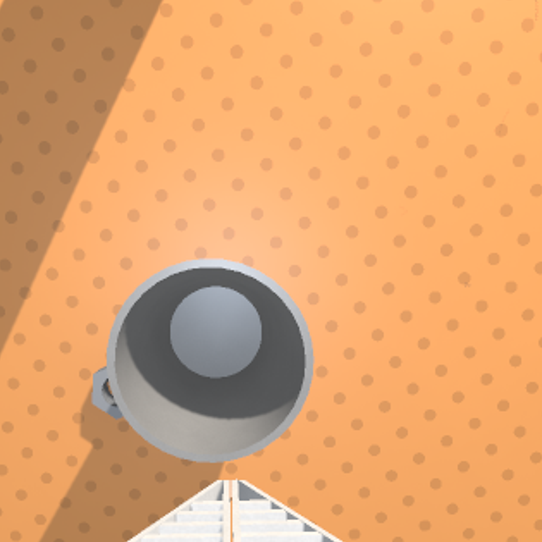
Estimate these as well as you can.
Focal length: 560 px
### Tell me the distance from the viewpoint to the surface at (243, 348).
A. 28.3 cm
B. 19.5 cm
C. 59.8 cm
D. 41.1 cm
A

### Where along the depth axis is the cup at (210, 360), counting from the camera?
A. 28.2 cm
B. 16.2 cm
A

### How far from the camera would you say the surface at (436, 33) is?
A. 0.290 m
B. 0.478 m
A

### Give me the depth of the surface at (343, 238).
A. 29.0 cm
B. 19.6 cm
A

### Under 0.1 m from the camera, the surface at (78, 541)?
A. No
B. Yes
A

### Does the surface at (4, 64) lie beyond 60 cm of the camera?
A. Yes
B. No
B

